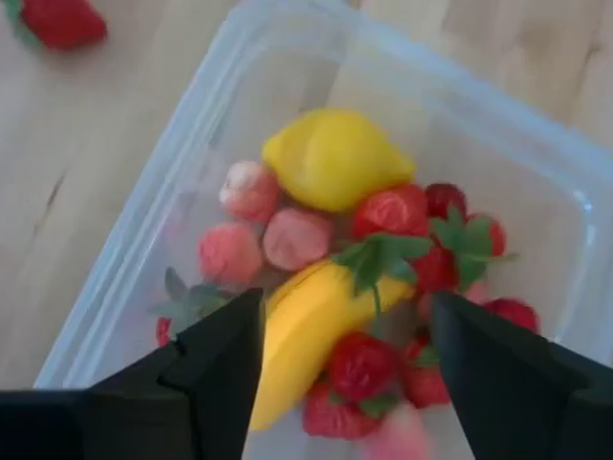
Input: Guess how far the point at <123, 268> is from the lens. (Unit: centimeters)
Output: Somewhere near 18.3 cm.
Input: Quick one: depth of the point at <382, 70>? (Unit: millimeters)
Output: The point at <382, 70> sits about 213 mm away.
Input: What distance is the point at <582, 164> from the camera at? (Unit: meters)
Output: It's 0.230 m away.
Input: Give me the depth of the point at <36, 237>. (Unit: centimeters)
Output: 17.8 cm, roughly.
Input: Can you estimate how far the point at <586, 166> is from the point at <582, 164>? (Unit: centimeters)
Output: approx 0.3 cm
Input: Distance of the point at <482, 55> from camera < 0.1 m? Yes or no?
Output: no
